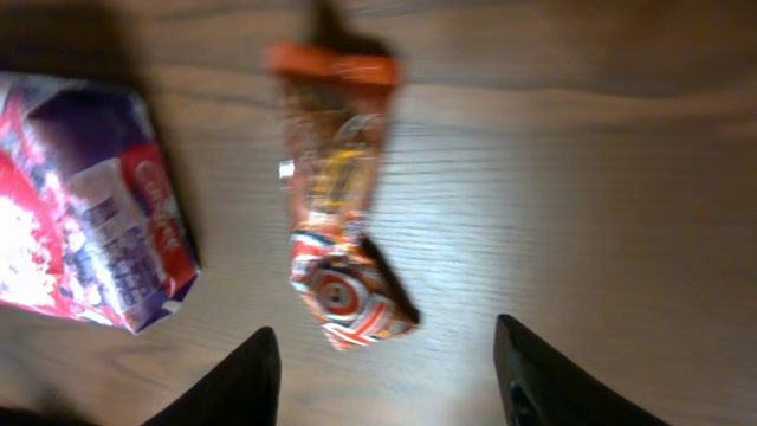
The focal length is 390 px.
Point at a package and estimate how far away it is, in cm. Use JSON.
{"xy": [98, 265], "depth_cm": 17.7}
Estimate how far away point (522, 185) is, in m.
0.162
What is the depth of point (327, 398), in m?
0.296
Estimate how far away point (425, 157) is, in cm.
16.7
